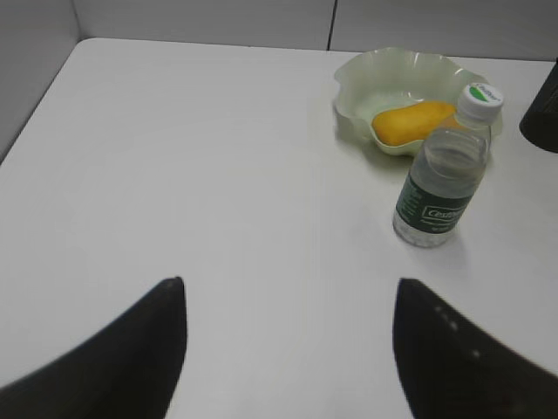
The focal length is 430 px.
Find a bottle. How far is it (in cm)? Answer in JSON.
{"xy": [446, 172], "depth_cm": 36.7}
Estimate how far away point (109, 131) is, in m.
0.528
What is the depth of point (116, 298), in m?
0.377
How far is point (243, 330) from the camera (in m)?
0.364
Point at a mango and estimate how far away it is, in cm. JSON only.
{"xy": [398, 127], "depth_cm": 50.5}
